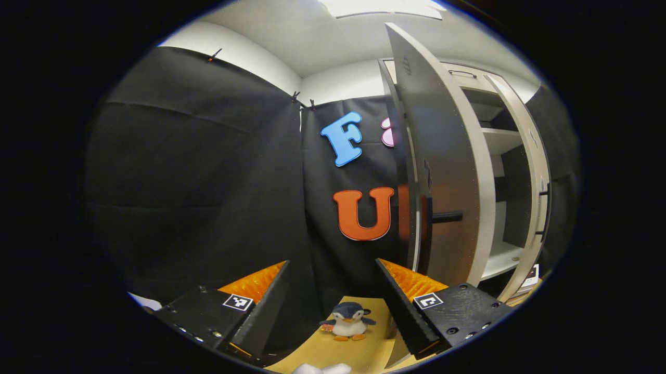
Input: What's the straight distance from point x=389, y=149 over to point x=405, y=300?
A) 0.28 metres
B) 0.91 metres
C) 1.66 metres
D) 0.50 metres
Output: B
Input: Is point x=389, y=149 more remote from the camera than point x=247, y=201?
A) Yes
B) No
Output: A
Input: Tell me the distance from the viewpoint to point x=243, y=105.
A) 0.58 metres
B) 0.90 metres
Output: A
